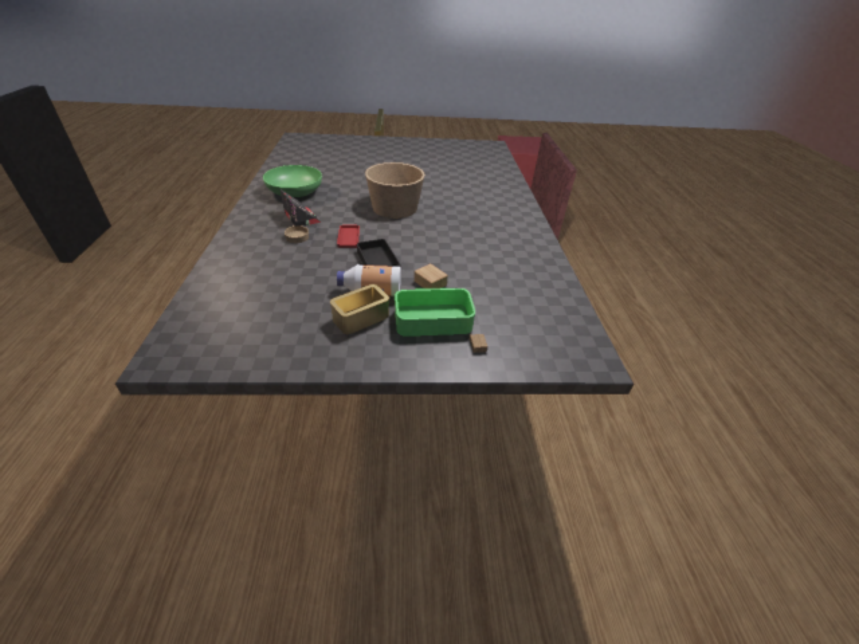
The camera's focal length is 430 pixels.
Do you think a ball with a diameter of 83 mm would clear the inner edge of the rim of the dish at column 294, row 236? nope
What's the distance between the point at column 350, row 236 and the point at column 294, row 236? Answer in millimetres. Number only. 131
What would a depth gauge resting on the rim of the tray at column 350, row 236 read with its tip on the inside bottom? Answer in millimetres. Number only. 8
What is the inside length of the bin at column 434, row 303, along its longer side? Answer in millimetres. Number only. 135
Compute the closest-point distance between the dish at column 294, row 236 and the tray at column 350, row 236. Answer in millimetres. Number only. 69
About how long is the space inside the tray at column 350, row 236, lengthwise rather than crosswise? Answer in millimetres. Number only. 91
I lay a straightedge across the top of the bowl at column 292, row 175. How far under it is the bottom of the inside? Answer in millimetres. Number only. 46
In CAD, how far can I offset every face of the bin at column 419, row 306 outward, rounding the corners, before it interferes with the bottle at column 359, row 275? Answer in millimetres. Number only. 15
